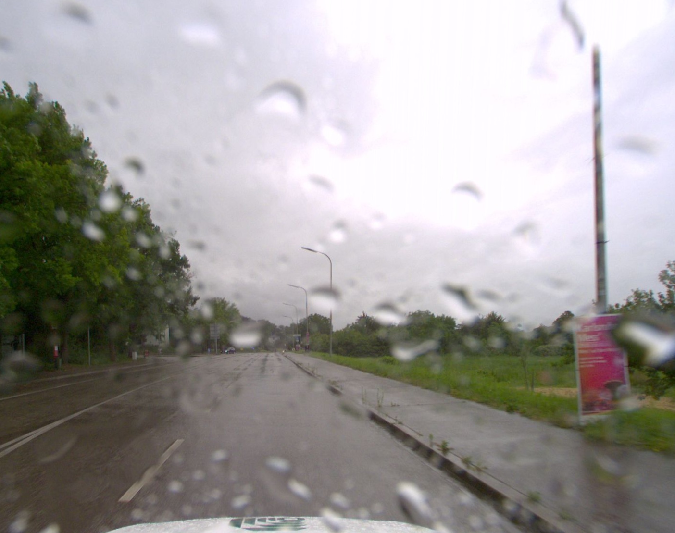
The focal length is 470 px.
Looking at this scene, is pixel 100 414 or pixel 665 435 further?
pixel 100 414

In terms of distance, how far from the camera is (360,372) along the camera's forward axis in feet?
67.7

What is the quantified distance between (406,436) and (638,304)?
54.3 feet

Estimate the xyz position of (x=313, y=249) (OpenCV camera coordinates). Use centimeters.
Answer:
(-225, -123, 3749)

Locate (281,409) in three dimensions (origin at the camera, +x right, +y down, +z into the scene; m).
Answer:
(-1.34, 3.23, 10.31)

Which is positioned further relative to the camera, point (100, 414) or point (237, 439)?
point (100, 414)

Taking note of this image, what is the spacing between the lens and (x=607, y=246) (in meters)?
7.69

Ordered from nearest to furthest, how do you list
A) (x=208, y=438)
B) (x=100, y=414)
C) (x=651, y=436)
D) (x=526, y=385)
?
(x=651, y=436) < (x=208, y=438) < (x=100, y=414) < (x=526, y=385)

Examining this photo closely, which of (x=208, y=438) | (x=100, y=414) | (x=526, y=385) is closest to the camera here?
(x=208, y=438)

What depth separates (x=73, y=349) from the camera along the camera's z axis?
3479cm

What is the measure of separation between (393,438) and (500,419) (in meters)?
2.06

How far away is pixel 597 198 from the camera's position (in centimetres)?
775

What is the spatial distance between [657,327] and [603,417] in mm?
16056

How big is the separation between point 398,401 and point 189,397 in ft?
19.0

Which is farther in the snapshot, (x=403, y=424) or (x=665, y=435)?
(x=403, y=424)

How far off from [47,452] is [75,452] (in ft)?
1.28

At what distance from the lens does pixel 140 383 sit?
1681cm

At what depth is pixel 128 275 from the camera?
25212 millimetres

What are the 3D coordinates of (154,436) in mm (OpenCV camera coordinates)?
(-3018, 2715, 6943)

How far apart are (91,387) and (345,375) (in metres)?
10.2

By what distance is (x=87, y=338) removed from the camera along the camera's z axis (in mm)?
42142

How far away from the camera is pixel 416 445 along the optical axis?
677 cm

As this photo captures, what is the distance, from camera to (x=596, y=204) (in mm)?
7808
